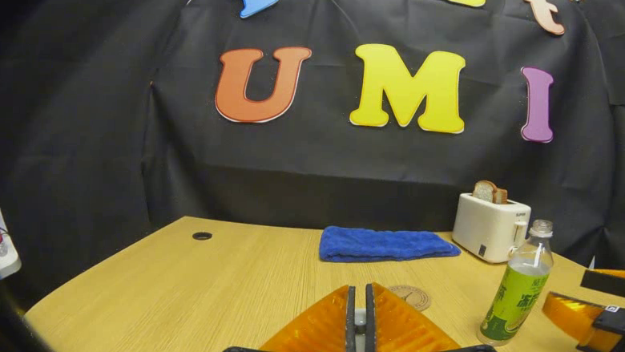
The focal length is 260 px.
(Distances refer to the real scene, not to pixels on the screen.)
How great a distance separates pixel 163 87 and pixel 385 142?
2.610 ft

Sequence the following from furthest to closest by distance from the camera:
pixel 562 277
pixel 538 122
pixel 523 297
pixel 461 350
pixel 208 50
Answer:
pixel 208 50 > pixel 538 122 > pixel 562 277 > pixel 523 297 > pixel 461 350

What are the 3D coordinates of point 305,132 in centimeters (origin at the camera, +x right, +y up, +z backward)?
(-2.2, 14.2, -73.6)

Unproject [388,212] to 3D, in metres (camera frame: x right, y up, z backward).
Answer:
(0.218, -0.120, -0.714)

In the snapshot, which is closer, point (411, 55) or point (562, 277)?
point (562, 277)

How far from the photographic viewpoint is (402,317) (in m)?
0.097

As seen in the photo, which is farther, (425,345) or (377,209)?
(377,209)

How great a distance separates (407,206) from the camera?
2.305 feet

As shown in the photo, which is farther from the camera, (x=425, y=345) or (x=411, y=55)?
(x=411, y=55)

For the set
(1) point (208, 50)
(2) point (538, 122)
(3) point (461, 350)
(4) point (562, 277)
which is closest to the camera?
(3) point (461, 350)

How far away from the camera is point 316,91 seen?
0.731m

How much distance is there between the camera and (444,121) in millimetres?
664

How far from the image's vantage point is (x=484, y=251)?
47.4 centimetres

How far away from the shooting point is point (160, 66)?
2.446 feet

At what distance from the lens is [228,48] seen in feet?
2.516

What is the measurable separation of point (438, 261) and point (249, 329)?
17.55 inches

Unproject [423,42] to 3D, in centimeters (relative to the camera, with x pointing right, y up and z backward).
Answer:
(33.0, 49.4, -65.9)

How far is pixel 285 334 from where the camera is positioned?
90mm

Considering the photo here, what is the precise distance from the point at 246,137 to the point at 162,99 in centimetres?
38.0

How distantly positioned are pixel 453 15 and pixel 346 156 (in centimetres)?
69.9

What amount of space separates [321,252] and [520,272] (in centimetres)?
42.3

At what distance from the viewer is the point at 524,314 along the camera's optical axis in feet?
0.589

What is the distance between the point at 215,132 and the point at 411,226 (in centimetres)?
69.5
